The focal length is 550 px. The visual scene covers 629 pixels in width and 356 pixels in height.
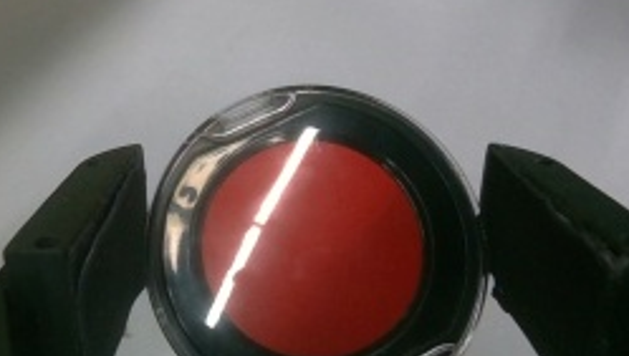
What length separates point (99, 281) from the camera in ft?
0.237

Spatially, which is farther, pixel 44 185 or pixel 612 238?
pixel 44 185

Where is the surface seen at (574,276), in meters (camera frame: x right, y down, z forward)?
(0.034, 0.013, 0.075)

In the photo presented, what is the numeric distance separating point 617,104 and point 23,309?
27.2cm

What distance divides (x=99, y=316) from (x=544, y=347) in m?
0.063

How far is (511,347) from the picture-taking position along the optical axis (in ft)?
0.648

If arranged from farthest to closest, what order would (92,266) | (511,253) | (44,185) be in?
(44,185), (511,253), (92,266)

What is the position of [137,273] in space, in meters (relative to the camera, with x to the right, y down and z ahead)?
(-0.029, 0.015, 0.087)

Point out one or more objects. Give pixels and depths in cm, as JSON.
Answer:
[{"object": "disc", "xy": [311, 251], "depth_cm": 8.6}]

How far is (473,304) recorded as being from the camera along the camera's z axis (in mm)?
88

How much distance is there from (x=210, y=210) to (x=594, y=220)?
5.3cm

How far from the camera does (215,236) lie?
0.085 m

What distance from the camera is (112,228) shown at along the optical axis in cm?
7.5

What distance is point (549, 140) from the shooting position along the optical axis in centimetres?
24.6

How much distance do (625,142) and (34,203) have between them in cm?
24.6

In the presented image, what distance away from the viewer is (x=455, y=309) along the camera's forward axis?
88 mm

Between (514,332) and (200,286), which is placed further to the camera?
(514,332)

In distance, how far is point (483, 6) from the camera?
27.9 cm
